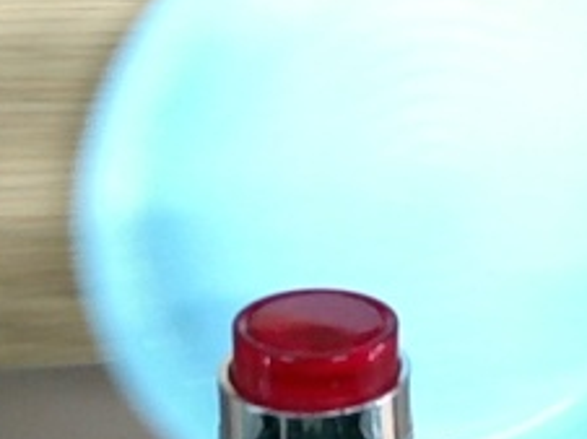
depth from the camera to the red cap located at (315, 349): 13.5 centimeters.
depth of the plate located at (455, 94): 29.1 centimeters.
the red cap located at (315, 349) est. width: 2.3 centimeters.
